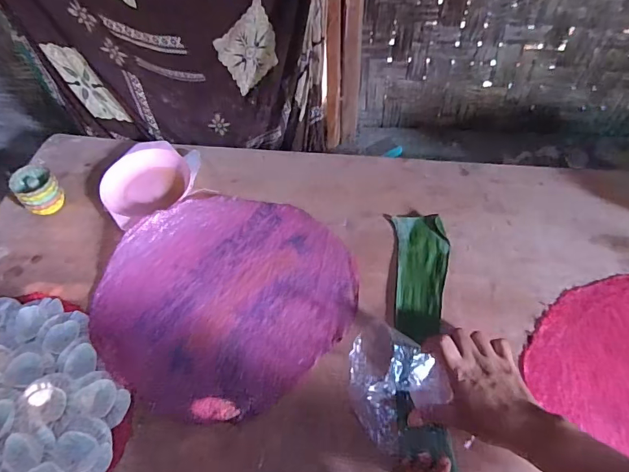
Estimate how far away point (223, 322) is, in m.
0.581
